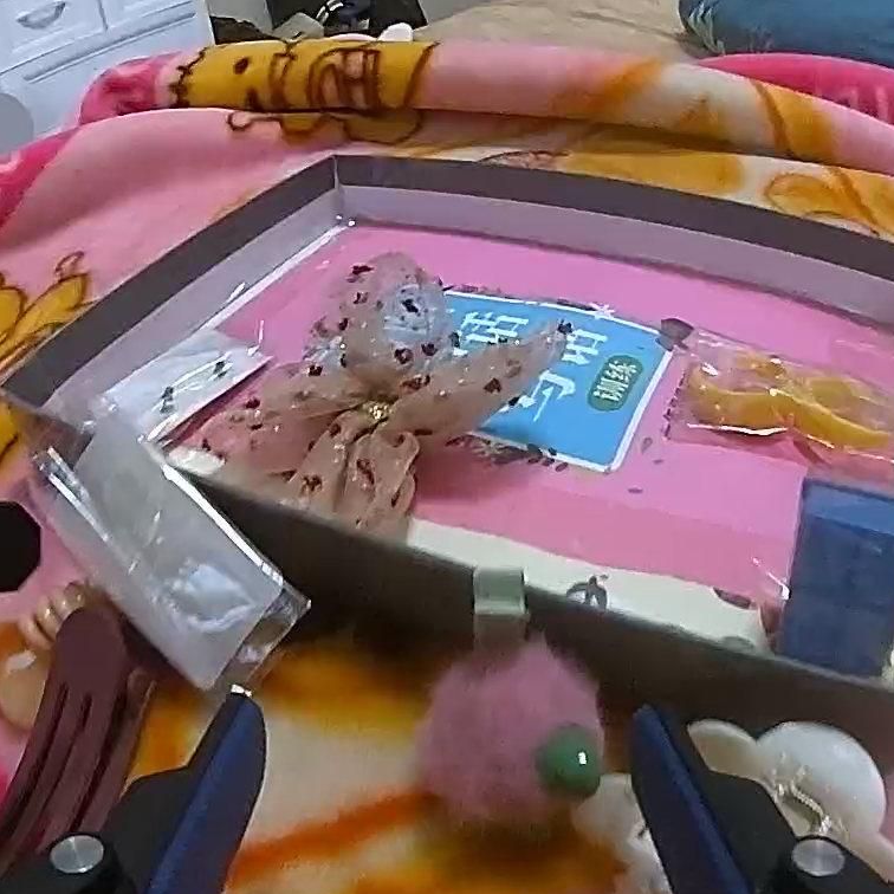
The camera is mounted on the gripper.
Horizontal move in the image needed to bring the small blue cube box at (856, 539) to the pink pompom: left.
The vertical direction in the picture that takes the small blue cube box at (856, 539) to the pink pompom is down.
